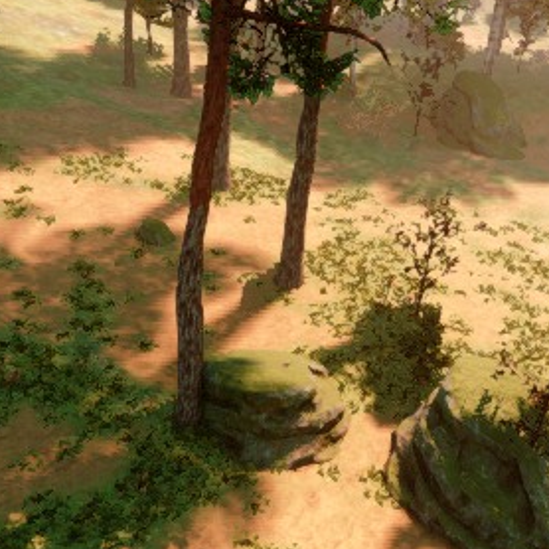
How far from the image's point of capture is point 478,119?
48.3 meters

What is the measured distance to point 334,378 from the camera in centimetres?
2418

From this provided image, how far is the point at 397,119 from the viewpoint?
51.8 m

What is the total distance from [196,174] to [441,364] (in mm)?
11481

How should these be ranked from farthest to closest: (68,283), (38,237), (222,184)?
(222,184) → (38,237) → (68,283)

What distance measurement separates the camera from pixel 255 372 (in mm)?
20718

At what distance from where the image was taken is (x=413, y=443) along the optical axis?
1954 centimetres

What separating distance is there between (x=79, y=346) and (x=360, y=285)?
1261 cm

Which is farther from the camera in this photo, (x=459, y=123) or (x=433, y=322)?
(x=459, y=123)

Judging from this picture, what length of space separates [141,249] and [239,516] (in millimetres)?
15015

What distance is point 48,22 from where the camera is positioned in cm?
5465

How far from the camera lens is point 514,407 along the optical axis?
19.3 metres

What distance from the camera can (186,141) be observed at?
41319 millimetres

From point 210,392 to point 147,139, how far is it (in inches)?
914

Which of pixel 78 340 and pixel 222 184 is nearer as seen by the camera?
pixel 78 340

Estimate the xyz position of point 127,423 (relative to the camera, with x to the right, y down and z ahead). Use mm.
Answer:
(-4633, 4947, 21560)

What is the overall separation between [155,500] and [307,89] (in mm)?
12840

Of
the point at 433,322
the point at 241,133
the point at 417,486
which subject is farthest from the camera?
the point at 241,133

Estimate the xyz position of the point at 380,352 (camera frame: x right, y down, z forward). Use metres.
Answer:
(4.44, 3.23, 25.48)

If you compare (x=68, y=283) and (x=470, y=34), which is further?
(x=470, y=34)

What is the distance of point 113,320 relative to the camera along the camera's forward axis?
26084 mm

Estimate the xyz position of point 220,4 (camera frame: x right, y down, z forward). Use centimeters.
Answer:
(-114, -641, 1609)

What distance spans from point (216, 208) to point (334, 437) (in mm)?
17069
